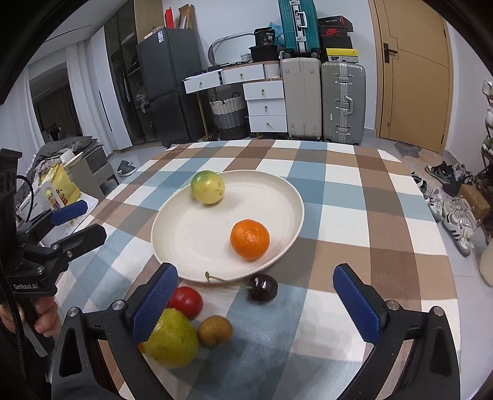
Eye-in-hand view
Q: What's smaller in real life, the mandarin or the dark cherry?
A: dark cherry
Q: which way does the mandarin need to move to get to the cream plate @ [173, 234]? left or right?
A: left
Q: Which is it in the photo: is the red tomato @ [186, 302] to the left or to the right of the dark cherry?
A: left
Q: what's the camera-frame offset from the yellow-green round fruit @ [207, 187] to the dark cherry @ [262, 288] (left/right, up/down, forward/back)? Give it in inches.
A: right: 2.9; down: 4.0; back: 3.9
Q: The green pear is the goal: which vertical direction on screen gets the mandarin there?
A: down
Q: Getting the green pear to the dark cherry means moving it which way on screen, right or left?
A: right
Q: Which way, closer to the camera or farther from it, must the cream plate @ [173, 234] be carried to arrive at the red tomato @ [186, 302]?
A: closer
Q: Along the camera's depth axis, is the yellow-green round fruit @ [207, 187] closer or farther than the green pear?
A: farther
